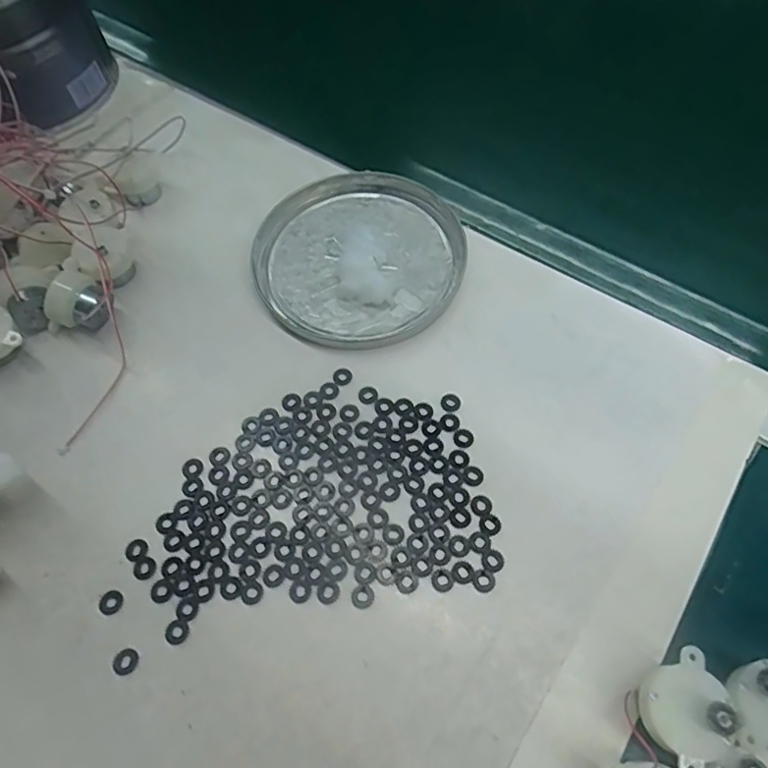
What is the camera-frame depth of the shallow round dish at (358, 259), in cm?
35.1
